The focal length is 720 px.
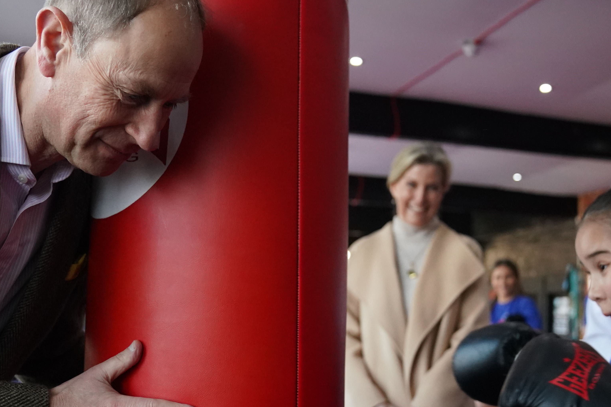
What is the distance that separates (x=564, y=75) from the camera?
664cm

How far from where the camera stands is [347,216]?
1150 mm

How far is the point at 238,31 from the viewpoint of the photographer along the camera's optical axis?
1.06 meters

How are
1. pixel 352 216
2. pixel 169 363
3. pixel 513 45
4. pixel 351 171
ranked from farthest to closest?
pixel 352 216 → pixel 351 171 → pixel 513 45 → pixel 169 363

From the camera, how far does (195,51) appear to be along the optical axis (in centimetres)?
96

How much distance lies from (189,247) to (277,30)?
35 cm

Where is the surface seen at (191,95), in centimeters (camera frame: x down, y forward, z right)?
(-16, 105, -17)

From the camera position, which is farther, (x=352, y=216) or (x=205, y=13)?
(x=352, y=216)

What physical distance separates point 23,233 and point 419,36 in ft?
16.6

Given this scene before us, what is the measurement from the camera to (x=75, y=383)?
0.99 metres

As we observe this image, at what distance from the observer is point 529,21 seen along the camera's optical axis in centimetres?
549

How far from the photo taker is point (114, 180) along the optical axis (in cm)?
111

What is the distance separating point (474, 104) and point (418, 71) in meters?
1.24

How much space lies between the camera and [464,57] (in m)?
6.23

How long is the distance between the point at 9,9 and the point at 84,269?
4.90 metres

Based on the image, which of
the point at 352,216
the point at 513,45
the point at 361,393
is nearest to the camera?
the point at 361,393

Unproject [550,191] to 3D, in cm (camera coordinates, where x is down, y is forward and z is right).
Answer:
(-20, 1242, 420)

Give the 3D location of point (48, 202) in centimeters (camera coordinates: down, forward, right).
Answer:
(0, 115, -41)

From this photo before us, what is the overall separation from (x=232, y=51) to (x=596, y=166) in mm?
10217

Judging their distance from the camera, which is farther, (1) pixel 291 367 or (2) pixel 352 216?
(2) pixel 352 216

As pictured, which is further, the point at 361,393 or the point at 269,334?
the point at 361,393

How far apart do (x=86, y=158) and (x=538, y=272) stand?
14.1 meters

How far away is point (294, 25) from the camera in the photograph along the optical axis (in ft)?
3.58
